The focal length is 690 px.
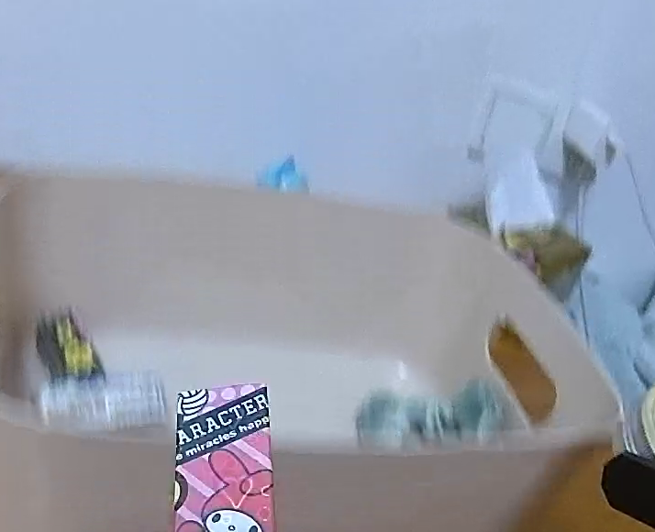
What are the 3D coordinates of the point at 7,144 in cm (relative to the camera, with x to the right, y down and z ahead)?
(-30.3, -12.8, 60.7)

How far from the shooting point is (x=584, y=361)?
0.339 meters

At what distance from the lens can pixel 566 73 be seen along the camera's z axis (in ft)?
2.327

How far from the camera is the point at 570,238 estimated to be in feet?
2.164

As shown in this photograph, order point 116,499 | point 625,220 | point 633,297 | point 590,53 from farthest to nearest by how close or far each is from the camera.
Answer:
point 633,297, point 625,220, point 590,53, point 116,499

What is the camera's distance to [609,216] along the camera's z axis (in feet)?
2.701

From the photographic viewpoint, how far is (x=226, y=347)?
43.8 centimetres

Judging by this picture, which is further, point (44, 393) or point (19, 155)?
point (19, 155)

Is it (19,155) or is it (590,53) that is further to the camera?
(590,53)

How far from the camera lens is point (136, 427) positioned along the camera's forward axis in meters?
0.203

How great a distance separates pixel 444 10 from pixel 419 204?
0.217 m

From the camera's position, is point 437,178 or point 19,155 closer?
point 19,155

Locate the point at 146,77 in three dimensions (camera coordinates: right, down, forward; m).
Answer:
(-0.164, -0.182, 0.614)

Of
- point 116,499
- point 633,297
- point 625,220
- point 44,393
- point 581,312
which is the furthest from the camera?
point 633,297

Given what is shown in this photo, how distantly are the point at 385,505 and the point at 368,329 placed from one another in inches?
8.44

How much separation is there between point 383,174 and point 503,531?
18.72 inches

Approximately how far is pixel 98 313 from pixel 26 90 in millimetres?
306

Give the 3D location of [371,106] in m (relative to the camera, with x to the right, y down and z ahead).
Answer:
(0.046, -0.162, 0.683)

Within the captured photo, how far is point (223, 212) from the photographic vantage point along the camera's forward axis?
39.6 cm

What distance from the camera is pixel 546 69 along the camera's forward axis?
0.701 m

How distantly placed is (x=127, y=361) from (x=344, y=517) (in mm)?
205

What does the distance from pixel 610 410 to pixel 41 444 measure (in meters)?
0.255

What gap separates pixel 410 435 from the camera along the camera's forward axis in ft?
1.252
